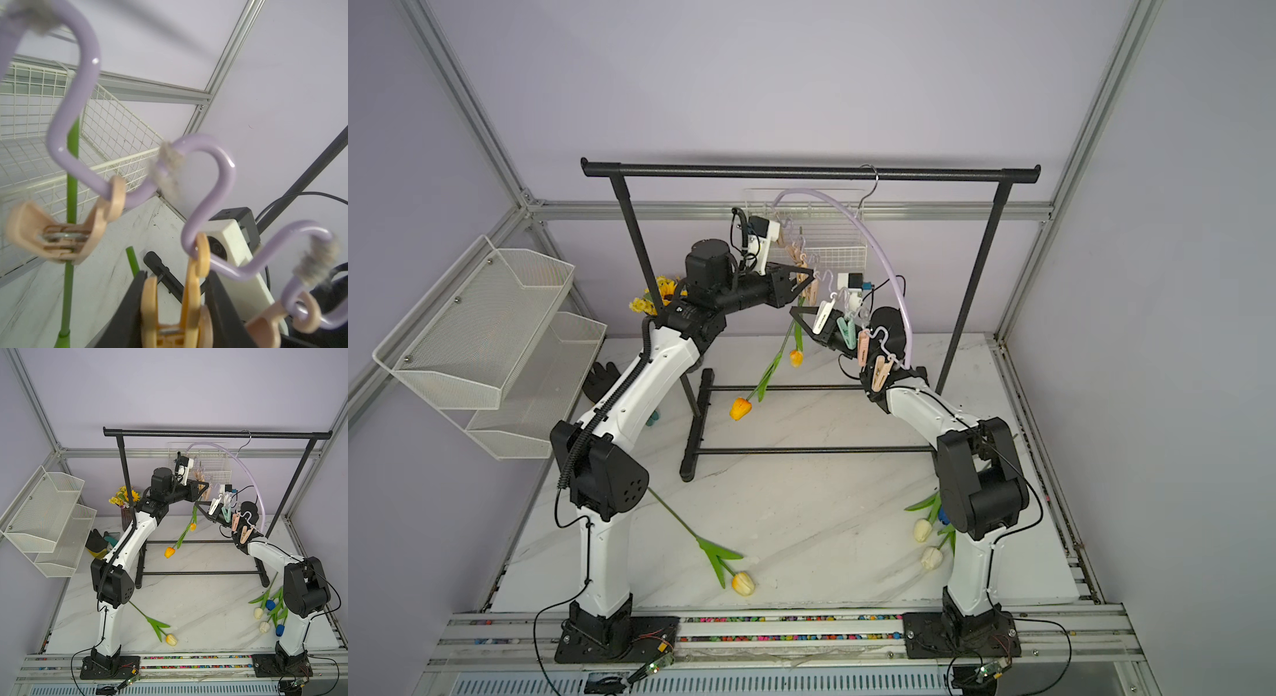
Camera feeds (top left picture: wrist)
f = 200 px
What's the sideways correction so the jaws line up with the peach clip near x=191, y=289, in m? Reply in plain English. In the left-right direction, the peach clip near x=191, y=289 is displaced from the claw by 0.005 m to the right.
